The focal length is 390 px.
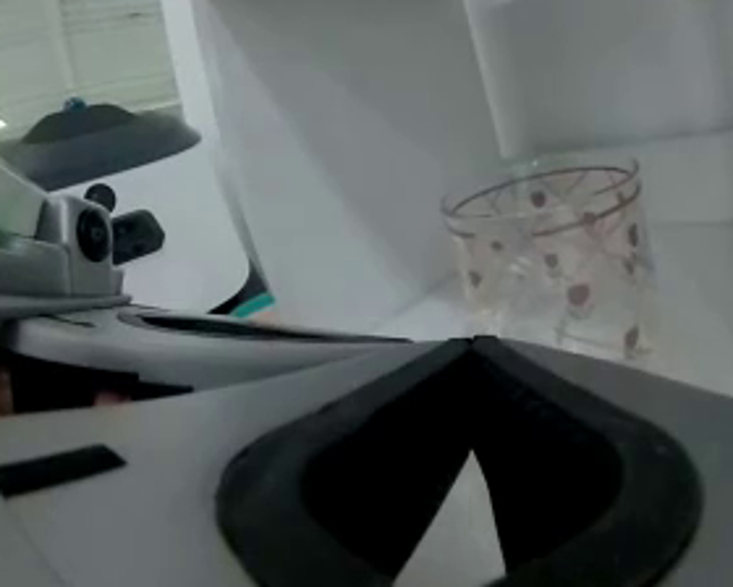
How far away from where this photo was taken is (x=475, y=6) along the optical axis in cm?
29.4

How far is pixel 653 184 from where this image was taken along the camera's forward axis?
238mm

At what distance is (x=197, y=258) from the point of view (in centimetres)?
78.3

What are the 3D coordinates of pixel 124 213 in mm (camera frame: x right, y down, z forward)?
(-429, -112, 674)

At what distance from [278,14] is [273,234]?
13.0 cm

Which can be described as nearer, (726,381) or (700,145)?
(726,381)

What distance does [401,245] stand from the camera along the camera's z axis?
0.930 feet

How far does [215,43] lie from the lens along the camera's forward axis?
187 millimetres

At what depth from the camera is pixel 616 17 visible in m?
0.204

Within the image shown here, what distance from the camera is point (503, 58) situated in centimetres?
30.3

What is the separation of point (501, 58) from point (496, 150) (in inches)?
3.57

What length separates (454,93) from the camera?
0.951 ft

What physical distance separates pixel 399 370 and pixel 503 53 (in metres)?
0.331

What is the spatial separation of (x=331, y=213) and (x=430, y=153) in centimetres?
9.7

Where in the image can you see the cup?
(551,252)

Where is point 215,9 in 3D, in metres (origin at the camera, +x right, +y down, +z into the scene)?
(-0.092, -0.145, 0.179)

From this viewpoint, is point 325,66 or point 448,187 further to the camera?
point 448,187

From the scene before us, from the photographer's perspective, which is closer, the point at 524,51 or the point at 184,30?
the point at 524,51
